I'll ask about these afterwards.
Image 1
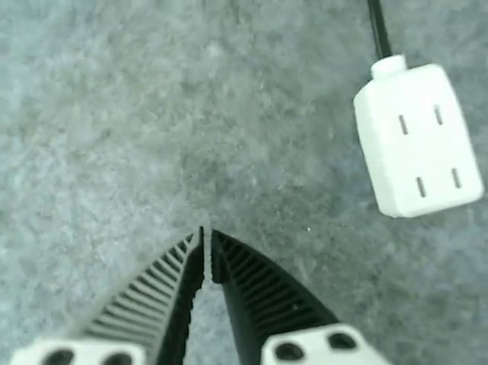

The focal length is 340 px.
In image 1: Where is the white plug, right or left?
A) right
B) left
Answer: A
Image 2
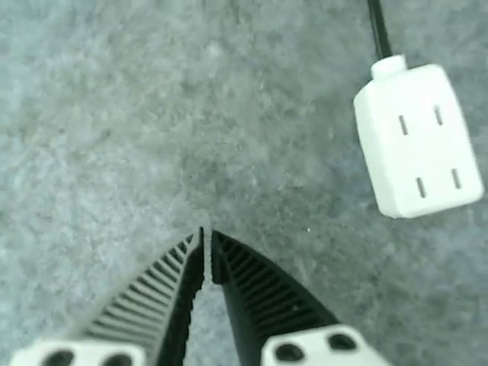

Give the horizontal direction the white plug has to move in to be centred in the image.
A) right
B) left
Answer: B
